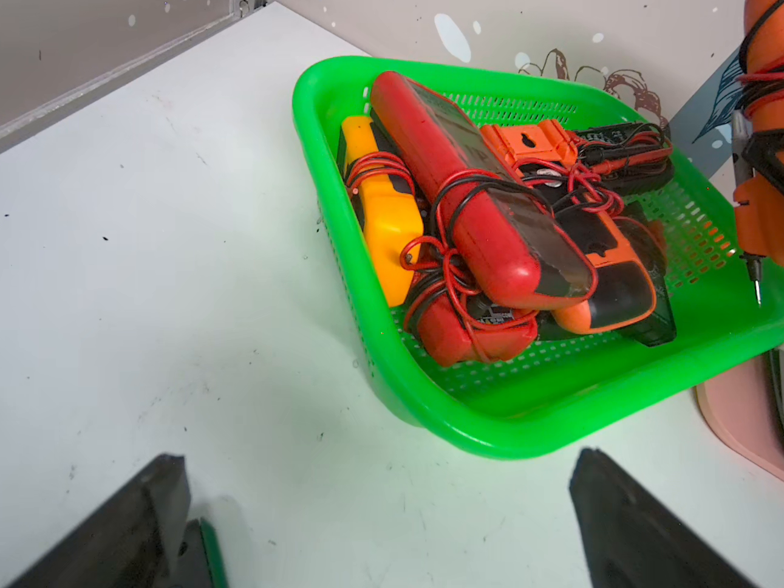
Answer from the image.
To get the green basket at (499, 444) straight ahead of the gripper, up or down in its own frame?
Down.
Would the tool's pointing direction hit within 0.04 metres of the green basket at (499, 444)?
No.
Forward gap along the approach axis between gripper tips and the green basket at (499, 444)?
About 0.05 metres.
